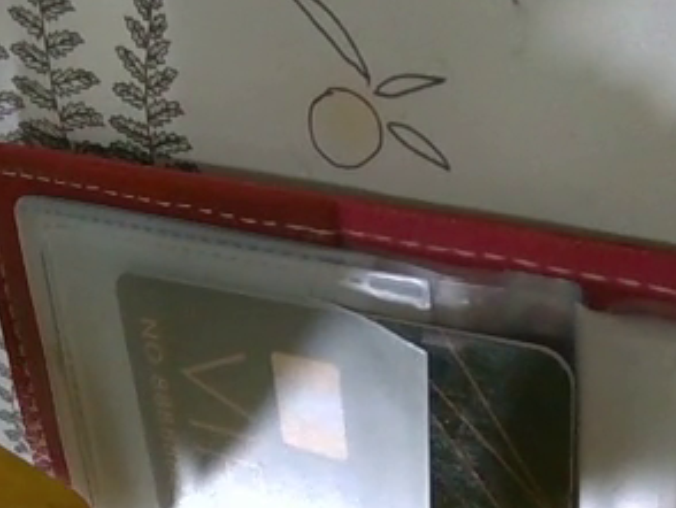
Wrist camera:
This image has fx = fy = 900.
I need to know: is point (300, 159) over 16cm from the camera? (yes/no) Answer: no
Judging from the image, how far is point (592, 99) from point (442, 357)? Answer: Looks like 2.7cm.
Tell me which of point (104, 60) and point (592, 99) sits nearer to the lens. Answer: Point (592, 99) is nearer.
If I'm looking through this camera, how far away is point (442, 357)? Answer: 8.4cm or so.
